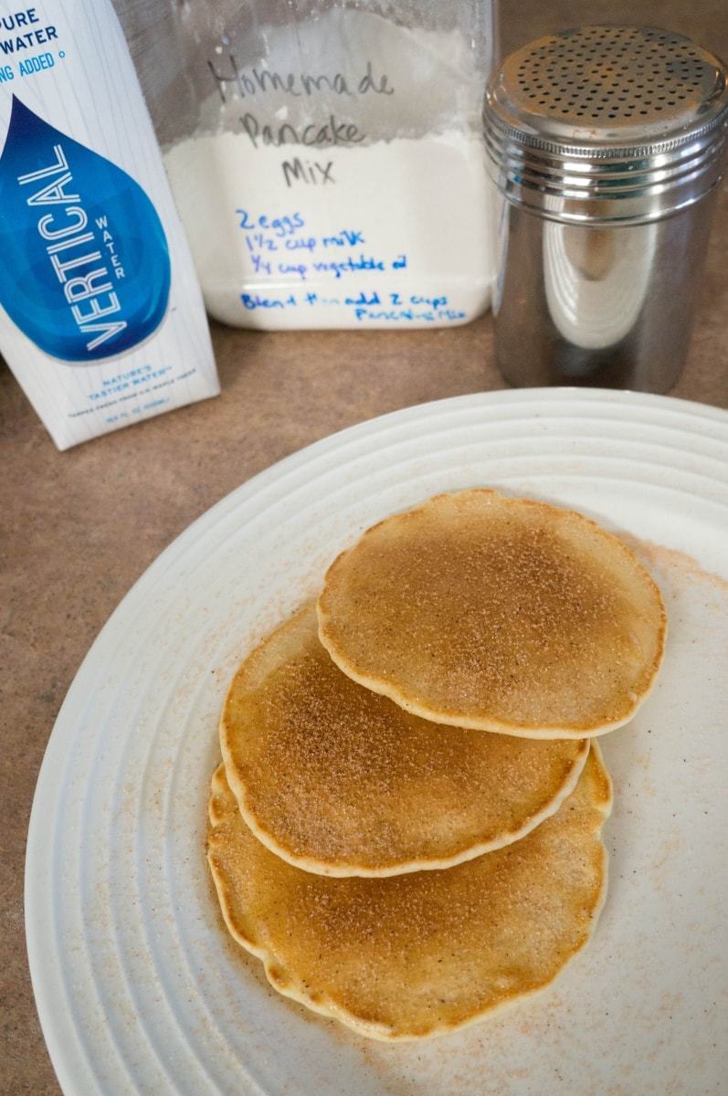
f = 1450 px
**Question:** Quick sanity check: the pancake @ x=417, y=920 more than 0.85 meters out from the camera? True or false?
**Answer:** False

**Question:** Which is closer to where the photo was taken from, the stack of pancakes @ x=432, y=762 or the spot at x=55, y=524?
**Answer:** The stack of pancakes @ x=432, y=762

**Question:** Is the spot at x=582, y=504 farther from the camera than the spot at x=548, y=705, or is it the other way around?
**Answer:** The spot at x=582, y=504

